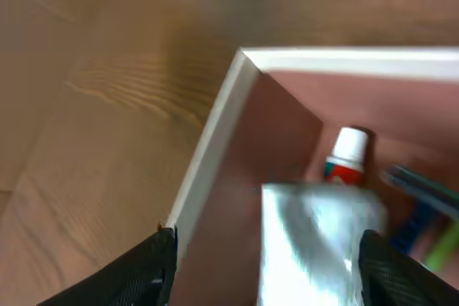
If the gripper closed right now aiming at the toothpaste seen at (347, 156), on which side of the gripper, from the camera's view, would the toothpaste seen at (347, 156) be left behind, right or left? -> Right
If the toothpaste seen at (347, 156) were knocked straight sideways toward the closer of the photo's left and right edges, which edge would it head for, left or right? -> Right
